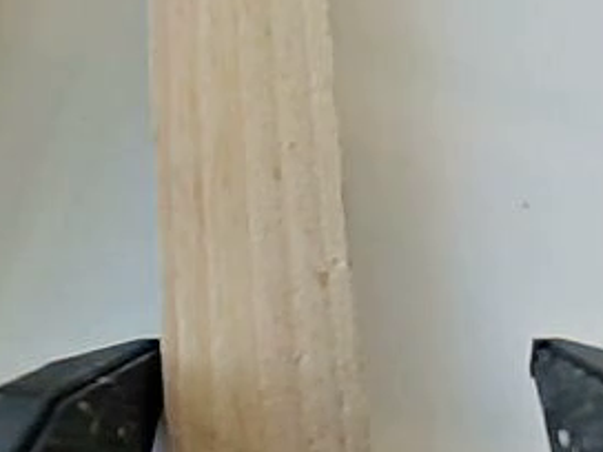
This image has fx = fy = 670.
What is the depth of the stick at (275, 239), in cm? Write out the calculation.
Actual span ≈ 2.6 cm
Edges: (162, 250), (343, 233)
Span in the image = √((343 - 162)² + (250 - 233)²) = 182 px
Depth = focal length × actual span / span in the image = 670 × 2.6 / 182 = 9.6 cm
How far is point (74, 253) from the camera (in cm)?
11.1
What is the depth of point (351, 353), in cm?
9.3
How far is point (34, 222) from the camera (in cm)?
11.1
